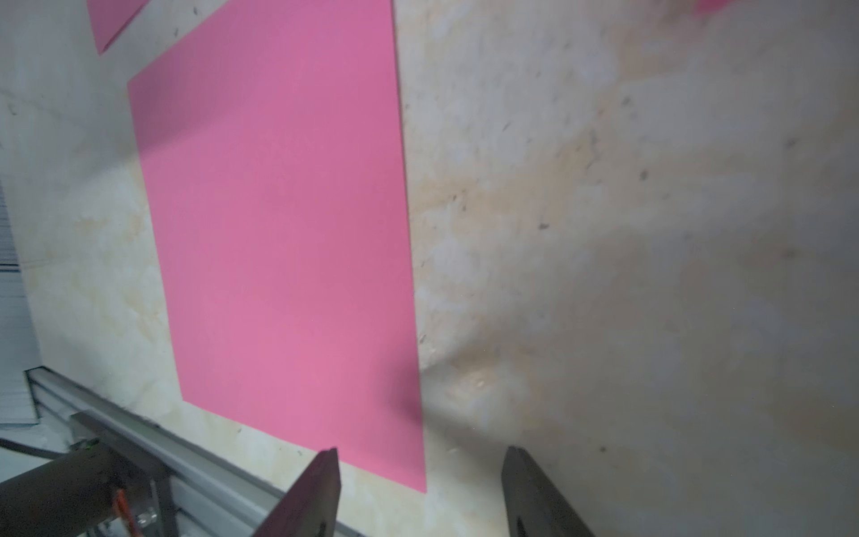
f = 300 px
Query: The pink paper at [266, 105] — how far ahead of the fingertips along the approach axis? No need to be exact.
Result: About 8 centimeters.
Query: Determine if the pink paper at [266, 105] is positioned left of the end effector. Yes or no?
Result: Yes.
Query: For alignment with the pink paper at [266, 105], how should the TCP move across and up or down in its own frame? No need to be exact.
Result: 6 centimeters left; 9 centimeters up.
